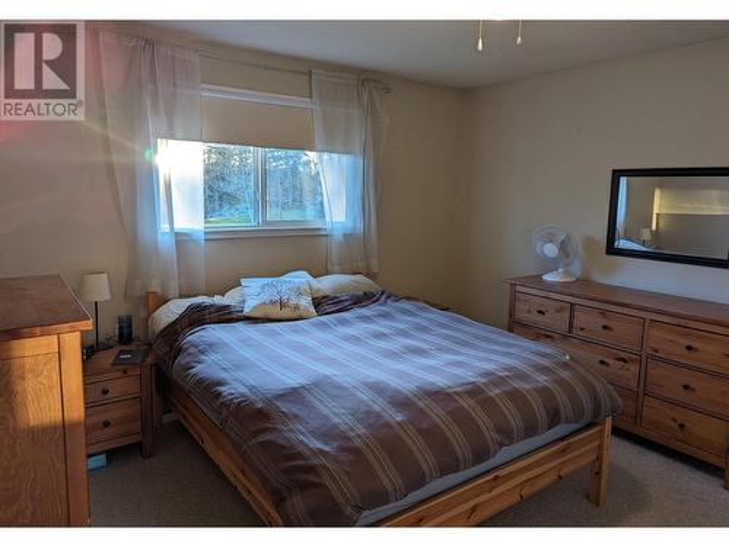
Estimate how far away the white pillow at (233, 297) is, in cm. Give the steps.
Endpoints: (237, 285), (237, 306)
Actual size: about 12.6 cm
Size in pixels = 306 - 285 = 21 px
Focal length: about 500 px
Depth = focal length * actual size / size in pixels = 500 * 12.6 / 21 = 300.0 cm
